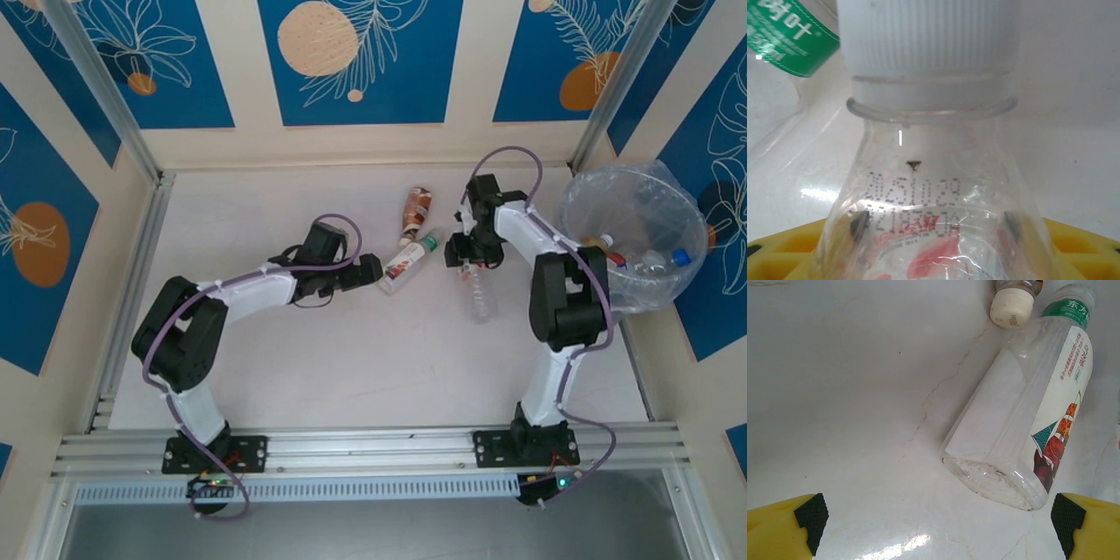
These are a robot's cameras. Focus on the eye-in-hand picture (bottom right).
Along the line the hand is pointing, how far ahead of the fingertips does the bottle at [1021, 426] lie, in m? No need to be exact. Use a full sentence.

Counting only the direction the gripper points, the bottle at [1021, 426] is ahead of the jaw tips by 0.04m.

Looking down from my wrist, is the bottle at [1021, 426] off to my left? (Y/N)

N

